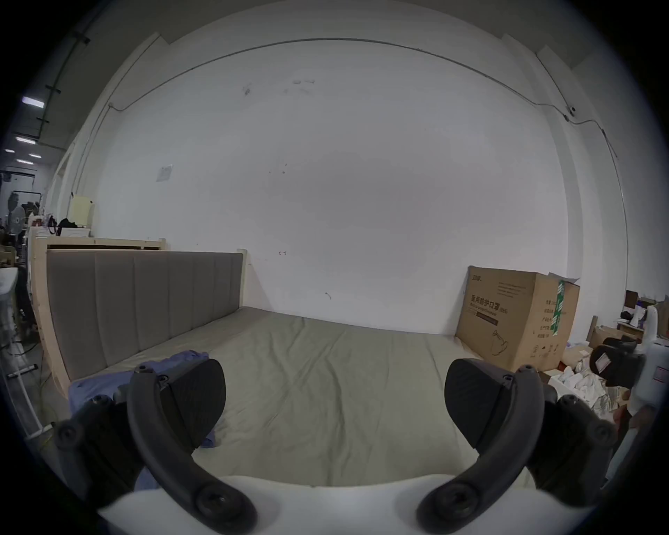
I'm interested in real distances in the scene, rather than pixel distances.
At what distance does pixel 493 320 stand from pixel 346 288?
2.969ft

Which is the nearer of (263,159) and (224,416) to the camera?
(224,416)

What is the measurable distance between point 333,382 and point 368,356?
27.4 cm

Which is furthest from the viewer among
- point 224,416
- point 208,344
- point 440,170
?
point 440,170

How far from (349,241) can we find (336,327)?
1.759 feet

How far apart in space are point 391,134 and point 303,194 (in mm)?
772

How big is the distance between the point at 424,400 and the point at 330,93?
197.6 centimetres

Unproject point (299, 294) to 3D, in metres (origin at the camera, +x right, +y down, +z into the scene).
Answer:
(-0.229, 0.173, 1.266)

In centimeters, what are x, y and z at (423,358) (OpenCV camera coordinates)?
(42.5, 43.1, 82.3)

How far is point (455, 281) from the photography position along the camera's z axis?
1.194m

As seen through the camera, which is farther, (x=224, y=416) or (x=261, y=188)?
(x=261, y=188)

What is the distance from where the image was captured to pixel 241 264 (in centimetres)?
120.5

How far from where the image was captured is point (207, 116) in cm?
123.3

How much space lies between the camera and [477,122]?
3.591ft

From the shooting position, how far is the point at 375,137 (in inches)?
46.46

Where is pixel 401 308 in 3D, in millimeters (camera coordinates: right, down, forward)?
(435, 264, 1228)

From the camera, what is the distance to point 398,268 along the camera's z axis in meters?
1.218

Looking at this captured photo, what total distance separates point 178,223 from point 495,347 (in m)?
2.351

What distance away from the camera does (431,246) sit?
1.196 m

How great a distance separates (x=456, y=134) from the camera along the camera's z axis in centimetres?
112.5

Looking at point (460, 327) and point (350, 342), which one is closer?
point (350, 342)

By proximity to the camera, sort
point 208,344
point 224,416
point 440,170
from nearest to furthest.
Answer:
point 224,416
point 208,344
point 440,170

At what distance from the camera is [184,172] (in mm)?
1272
